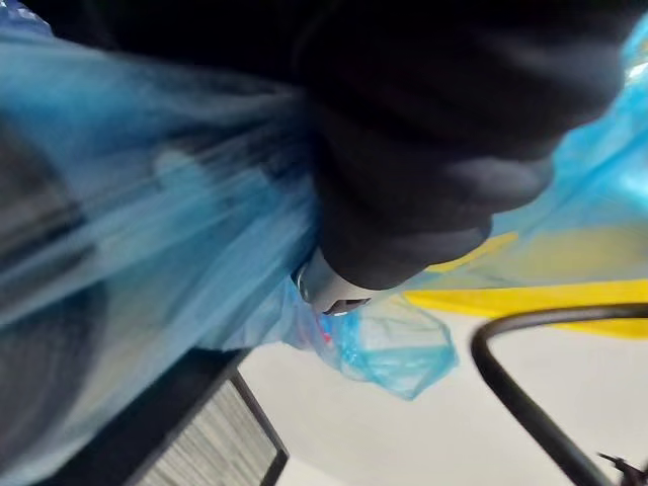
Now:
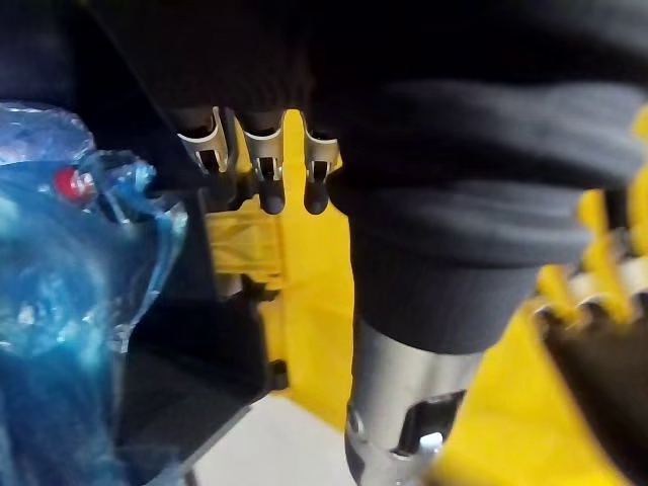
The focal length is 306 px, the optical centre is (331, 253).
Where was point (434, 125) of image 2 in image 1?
on the gripper
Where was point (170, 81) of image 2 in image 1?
on the gripper
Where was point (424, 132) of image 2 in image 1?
on the gripper
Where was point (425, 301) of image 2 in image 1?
on the gripper
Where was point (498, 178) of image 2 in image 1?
on the gripper
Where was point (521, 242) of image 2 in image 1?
moved
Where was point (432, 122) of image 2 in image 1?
on the gripper
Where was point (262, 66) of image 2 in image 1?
on the gripper
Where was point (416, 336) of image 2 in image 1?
on the gripper
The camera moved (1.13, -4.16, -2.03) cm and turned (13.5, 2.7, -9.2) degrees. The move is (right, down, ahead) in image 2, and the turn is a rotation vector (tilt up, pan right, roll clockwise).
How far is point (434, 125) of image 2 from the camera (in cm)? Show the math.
Match in image 1: it moves with the camera, so can't triangulate
Estimated depth ≈ 5.7 cm
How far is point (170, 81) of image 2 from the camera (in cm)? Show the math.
Match in image 1: it moves with the camera, so can't triangulate
Estimated depth ≈ 7.5 cm
